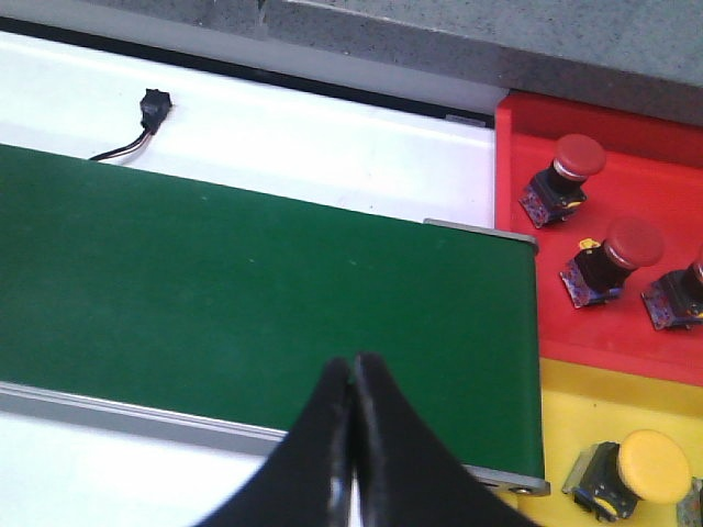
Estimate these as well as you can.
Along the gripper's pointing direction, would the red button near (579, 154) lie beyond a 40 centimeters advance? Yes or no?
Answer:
No.
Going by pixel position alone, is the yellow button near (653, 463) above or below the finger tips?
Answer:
Below.
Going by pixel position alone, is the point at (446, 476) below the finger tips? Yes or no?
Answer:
Yes.
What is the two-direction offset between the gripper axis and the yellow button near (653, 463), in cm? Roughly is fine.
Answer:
Right 15 centimeters, down 13 centimeters.
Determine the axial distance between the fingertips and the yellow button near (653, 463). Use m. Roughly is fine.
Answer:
0.13 meters.
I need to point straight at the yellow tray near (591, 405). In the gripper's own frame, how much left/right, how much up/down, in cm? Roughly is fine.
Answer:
Right 16 centimeters, down 16 centimeters.
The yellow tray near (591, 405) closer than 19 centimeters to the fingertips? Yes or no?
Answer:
No.
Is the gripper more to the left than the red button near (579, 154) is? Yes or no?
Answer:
Yes.
